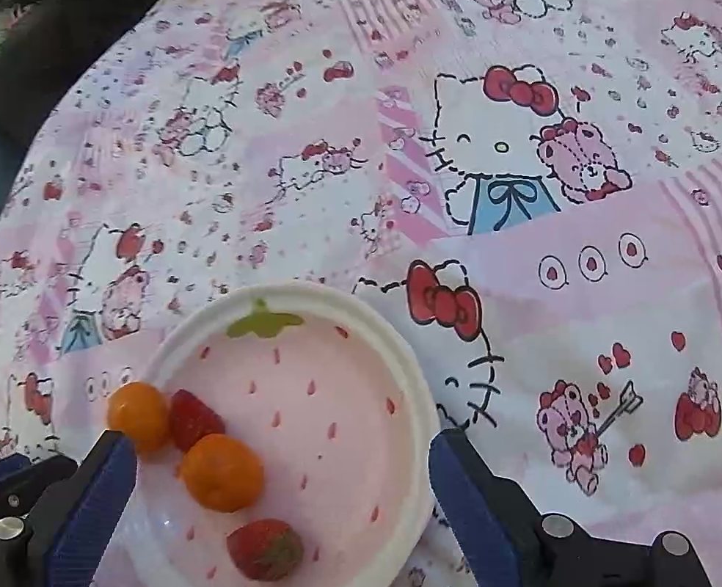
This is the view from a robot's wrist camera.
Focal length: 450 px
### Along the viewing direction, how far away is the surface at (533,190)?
23.2 centimeters

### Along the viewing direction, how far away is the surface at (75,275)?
35.6 centimeters

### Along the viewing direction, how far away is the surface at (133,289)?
31.1 centimeters

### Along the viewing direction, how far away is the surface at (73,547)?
6.3 centimeters

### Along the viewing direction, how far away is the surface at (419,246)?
24.1 centimeters

